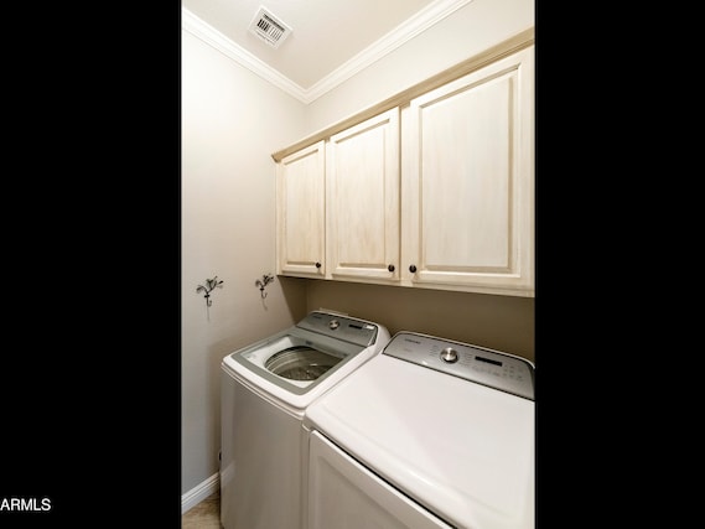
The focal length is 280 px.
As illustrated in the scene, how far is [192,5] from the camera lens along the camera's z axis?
1.29 m

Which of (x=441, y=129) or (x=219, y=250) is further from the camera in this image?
(x=219, y=250)

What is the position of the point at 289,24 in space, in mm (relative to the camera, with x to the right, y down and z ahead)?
(-305, -1165, 1351)

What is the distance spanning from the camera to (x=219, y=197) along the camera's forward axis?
1.43m

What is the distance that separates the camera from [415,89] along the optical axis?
3.40 feet

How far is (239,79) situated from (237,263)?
99 centimetres

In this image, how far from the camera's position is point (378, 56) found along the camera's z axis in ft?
4.91

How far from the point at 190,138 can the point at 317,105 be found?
0.85m

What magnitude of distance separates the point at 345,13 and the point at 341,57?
286 mm

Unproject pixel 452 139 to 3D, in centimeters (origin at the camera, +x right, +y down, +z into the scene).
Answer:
(35, -44, 97)

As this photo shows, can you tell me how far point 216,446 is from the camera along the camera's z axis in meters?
1.44

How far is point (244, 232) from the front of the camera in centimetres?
153

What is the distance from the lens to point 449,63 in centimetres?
127

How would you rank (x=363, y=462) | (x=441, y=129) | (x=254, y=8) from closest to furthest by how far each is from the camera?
(x=363, y=462) → (x=441, y=129) → (x=254, y=8)

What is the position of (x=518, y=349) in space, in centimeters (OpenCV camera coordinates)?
(66, 34, 108)

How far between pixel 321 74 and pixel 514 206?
1.48m

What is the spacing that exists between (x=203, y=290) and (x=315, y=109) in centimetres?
133

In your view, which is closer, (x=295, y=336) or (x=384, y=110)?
(x=384, y=110)

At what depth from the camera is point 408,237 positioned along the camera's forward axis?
3.58 ft

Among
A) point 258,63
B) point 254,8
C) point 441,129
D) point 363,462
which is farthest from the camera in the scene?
point 258,63

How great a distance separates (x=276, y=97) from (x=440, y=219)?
1349 mm

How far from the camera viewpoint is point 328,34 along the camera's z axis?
1.41 m

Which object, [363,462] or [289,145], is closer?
[363,462]
